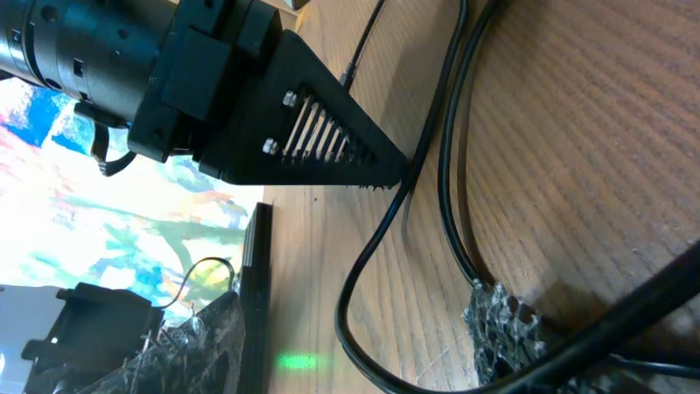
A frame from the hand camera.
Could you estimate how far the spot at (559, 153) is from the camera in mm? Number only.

99

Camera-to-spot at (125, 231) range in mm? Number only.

998

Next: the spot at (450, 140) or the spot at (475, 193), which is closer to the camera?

spot at (475, 193)

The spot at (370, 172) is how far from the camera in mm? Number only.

164

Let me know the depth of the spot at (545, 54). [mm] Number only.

113

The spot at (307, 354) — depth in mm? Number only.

231

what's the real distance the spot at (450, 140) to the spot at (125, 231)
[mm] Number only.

1091

